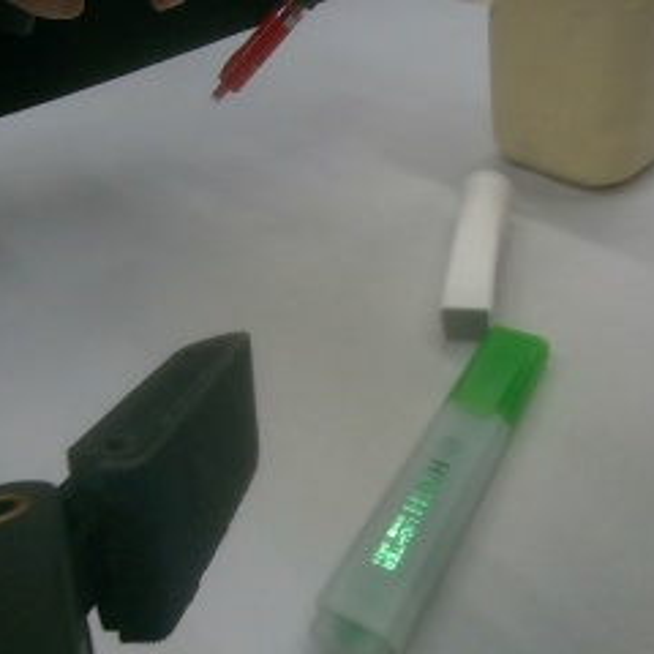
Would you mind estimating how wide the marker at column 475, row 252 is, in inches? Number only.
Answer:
0.7
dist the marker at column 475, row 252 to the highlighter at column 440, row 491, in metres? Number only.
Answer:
0.105
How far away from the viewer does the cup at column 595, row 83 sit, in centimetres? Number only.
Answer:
26.0
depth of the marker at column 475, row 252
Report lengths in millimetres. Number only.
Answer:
239
